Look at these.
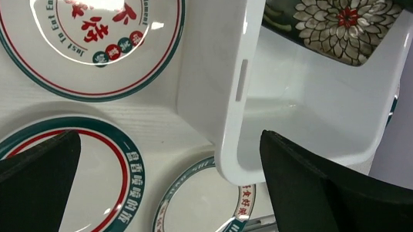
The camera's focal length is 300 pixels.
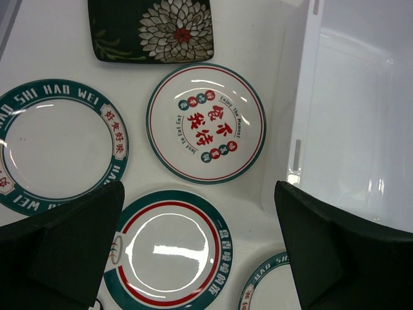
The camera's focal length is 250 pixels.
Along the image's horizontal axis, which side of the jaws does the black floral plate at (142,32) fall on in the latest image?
Left.

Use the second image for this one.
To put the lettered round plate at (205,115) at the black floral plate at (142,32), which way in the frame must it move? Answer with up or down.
Up.

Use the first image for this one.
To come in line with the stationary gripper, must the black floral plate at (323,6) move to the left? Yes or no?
Yes.

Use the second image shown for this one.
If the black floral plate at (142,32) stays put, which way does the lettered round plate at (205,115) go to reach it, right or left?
Left.

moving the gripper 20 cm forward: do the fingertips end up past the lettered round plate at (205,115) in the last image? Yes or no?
No.

